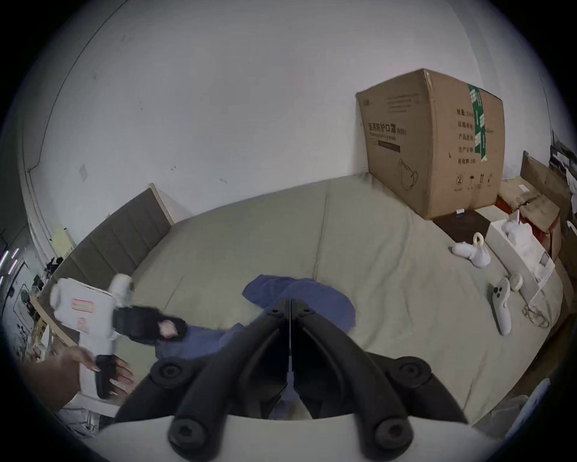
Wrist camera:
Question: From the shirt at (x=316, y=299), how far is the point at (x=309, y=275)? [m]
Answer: 0.118 m

